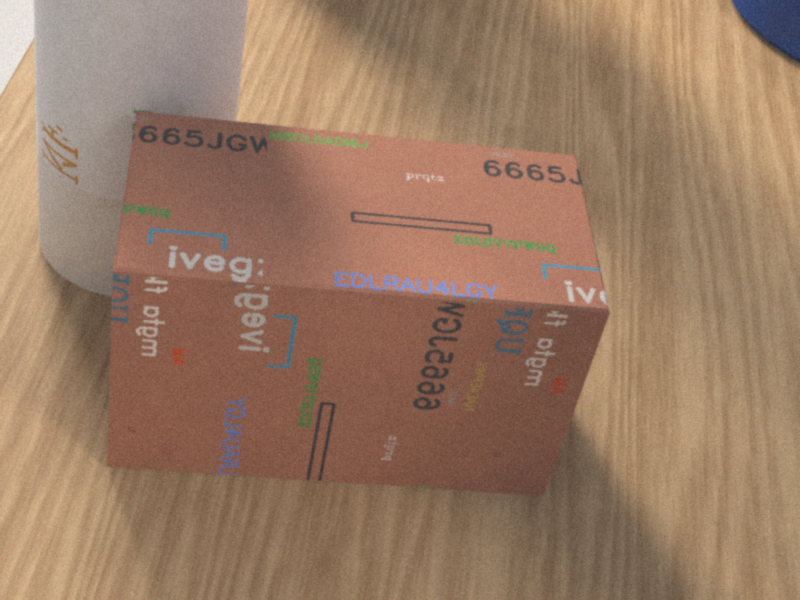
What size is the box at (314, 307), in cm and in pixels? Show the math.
Physical span ≈ 12.5 cm
Opposite edges: (112, 287), (600, 336)
Span in the image = √((600 - 112)² + (336 - 287)²) = 490 px
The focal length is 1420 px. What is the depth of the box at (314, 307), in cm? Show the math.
Depth = focal length × physical span / span in the image = 1420 × 12.5 / 490 = 36.2 cm
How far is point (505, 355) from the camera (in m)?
0.37
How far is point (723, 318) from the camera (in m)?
0.48
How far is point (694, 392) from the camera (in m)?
0.46
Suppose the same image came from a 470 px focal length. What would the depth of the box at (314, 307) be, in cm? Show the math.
Depth = focal length × physical span / span in the image = 470 × 12.5 / 490 = 12.0 cm
